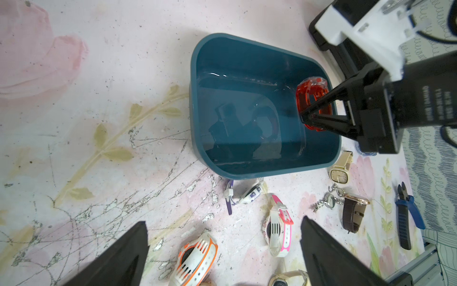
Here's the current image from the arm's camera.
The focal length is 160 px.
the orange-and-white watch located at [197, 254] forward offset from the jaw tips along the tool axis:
0.045 m
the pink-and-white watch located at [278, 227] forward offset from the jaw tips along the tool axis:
0.089 m
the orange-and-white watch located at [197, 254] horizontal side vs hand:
left
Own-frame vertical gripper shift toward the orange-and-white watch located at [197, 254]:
down
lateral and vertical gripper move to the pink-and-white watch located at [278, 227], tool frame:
0.077 m right and 0.122 m down
